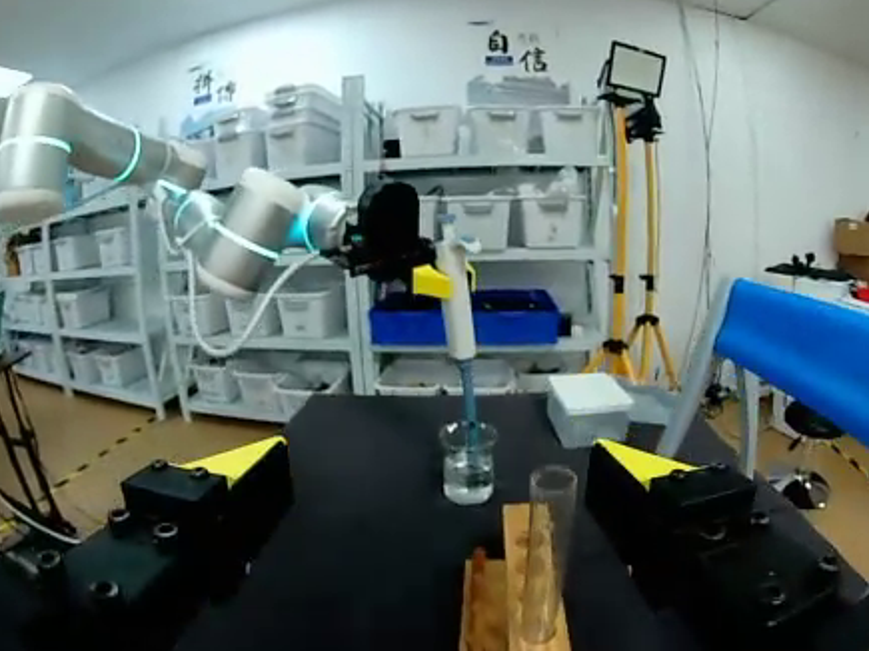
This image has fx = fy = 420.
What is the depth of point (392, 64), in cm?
223.6
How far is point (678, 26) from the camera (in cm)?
202.5
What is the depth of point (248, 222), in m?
0.490
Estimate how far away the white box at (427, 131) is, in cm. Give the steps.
Actual size ~ 26.6 cm
Edges: (397, 134), (457, 129)
Apparent size = sqrt((457 - 397)**2 + (134 - 129)**2) = 60 px
Depth = focal length * actual size / apparent size = 420 * 26.6 / 60 = 186.2 cm
